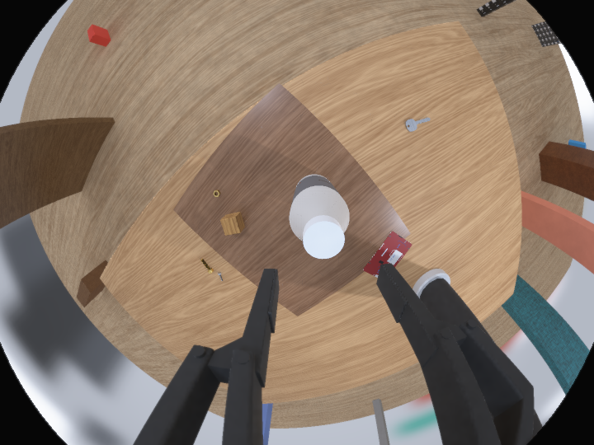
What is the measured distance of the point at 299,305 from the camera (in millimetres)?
363

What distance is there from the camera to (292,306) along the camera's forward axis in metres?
0.365

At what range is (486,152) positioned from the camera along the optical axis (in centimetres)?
23.8

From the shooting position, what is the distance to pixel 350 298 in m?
0.354

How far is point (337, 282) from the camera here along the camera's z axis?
1.115 feet

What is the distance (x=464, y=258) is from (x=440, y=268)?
67 millimetres

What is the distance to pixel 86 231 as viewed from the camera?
1170 millimetres

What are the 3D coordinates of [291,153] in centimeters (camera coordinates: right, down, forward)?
(-0.7, -9.6, 26.7)

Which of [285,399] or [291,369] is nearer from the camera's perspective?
[291,369]

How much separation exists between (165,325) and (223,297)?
277mm

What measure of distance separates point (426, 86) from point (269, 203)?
1.046 ft

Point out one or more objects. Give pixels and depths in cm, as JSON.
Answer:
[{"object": "key", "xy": [414, 124], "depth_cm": 23.6}, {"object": "card", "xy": [388, 253], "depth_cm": 31.5}, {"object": "bottle", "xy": [321, 227], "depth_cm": 13.7}, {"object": "bolt", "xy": [207, 266], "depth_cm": 33.2}, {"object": "block", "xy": [233, 223], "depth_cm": 28.0}]

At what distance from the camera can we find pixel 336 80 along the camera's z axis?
225mm

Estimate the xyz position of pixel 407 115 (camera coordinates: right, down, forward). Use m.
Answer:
(0.164, -0.159, 0.236)

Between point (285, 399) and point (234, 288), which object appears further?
point (285, 399)

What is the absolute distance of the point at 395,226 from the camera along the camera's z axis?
298 millimetres

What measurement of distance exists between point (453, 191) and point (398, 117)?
163 millimetres

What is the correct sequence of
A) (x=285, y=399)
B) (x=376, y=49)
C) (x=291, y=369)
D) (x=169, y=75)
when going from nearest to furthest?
(x=376, y=49) < (x=291, y=369) < (x=285, y=399) < (x=169, y=75)
